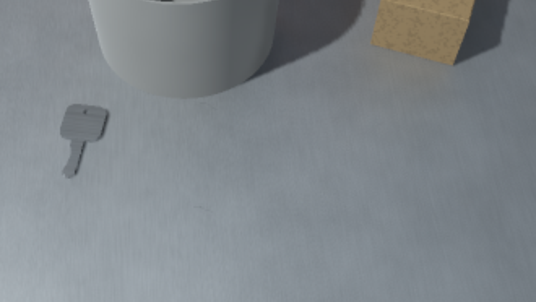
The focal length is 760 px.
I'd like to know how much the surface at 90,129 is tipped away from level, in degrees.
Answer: 1
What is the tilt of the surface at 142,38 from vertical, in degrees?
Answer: 2
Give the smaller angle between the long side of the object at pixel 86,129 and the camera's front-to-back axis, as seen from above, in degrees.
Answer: 3
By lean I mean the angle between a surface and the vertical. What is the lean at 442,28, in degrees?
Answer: 0
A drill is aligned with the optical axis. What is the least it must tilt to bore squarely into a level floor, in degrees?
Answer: 35
